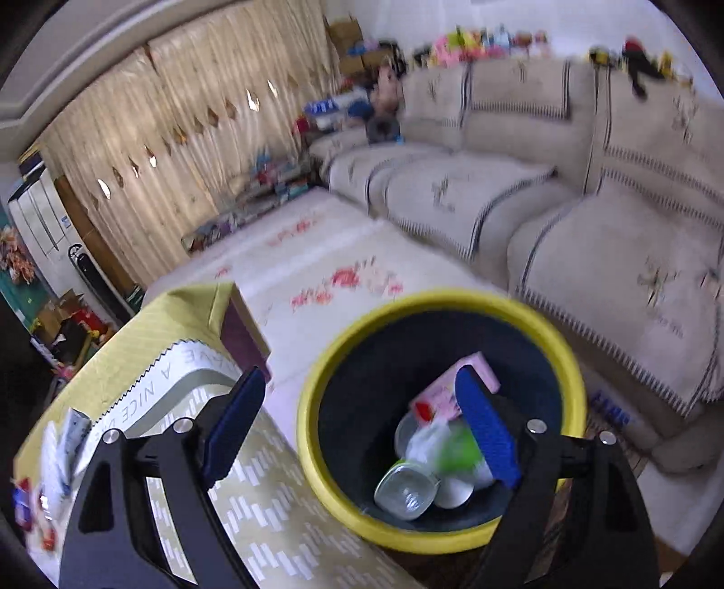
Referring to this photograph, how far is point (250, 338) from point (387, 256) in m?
0.799

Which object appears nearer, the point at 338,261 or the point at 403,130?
the point at 338,261

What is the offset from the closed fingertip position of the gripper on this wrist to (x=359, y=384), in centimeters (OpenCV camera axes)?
(-0.1, 5.0, 14.1)

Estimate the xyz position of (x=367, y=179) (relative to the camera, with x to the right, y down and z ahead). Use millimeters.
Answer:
(42, -607, 1347)

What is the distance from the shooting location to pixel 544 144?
2.774 feet

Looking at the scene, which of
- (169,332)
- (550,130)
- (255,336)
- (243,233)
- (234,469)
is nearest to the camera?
(234,469)

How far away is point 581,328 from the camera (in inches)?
19.53

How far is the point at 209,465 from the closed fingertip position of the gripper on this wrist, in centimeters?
8.3

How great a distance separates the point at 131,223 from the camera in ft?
6.291

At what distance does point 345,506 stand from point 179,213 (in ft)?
9.258

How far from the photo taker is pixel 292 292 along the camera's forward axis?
1202mm

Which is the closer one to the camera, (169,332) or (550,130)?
(169,332)

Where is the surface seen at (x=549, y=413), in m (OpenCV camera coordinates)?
(0.155, 0.094, 0.174)

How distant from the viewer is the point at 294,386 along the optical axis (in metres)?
0.826

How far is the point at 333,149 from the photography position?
1.711 m

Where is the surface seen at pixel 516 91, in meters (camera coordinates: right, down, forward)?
(0.713, -0.936, 0.850)

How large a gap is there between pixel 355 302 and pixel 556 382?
874 millimetres

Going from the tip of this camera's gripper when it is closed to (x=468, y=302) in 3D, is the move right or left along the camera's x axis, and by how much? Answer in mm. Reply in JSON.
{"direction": "right", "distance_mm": 103}

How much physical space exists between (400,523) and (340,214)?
5.475ft

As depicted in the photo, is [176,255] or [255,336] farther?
[176,255]

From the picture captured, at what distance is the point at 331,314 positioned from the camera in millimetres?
1020

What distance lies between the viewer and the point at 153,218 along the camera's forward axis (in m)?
2.037

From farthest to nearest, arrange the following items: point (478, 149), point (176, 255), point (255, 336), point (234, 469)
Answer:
point (176, 255) > point (478, 149) > point (255, 336) > point (234, 469)

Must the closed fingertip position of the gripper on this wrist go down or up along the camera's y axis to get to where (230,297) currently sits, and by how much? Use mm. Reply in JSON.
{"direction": "up", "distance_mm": 37}

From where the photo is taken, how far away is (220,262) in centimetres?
173.8

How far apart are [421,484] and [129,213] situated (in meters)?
2.948

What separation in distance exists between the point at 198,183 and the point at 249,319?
7.904ft
